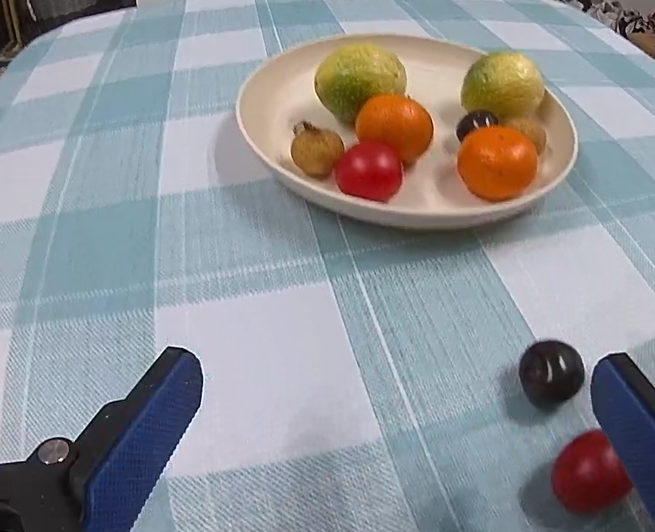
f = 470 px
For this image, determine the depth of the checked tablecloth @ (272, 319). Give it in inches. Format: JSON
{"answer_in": 9.0}
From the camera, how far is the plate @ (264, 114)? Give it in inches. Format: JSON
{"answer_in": 12.7}
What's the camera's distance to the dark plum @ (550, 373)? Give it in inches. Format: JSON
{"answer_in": 7.0}
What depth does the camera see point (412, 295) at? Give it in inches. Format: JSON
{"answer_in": 9.3}
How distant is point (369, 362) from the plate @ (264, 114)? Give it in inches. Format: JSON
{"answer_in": 7.8}
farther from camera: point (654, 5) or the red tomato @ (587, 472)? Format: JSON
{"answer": "point (654, 5)"}
